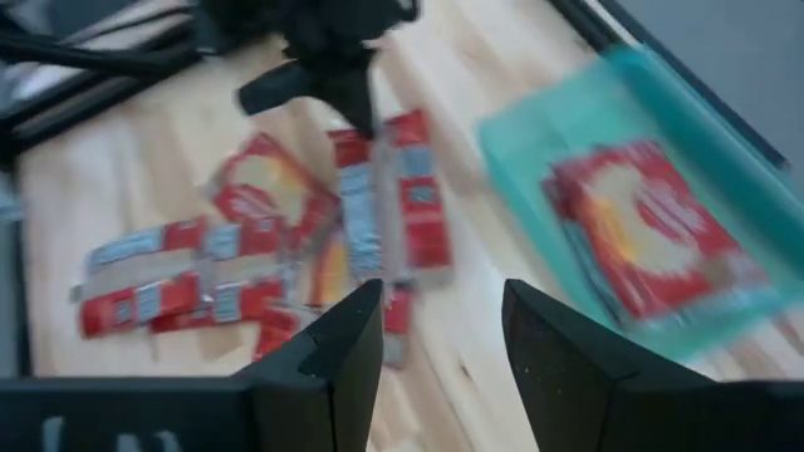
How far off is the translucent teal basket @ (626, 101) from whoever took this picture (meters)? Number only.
0.431

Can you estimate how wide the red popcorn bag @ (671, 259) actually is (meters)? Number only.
0.099

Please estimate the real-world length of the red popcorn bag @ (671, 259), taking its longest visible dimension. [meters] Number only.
0.153

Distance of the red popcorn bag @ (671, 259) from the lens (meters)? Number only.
0.323

